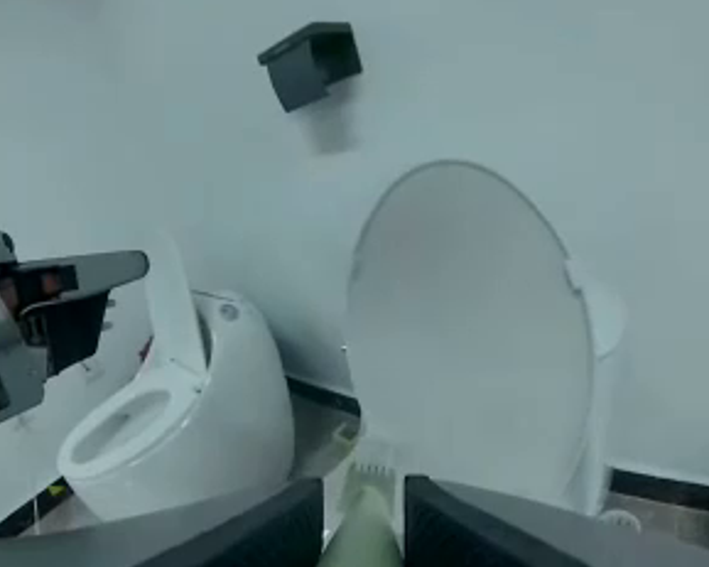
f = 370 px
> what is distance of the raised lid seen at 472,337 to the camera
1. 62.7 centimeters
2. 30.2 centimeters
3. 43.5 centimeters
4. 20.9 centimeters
3.
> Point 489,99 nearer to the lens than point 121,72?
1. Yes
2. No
1.
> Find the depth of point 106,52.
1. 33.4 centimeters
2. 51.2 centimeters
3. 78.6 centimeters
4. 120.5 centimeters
4.
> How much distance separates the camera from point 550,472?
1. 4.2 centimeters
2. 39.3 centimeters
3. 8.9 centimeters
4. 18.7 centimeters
2.
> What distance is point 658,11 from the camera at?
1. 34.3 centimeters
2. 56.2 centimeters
1.
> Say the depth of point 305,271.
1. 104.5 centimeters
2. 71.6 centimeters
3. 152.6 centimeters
1.
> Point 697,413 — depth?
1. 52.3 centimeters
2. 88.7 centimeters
1.
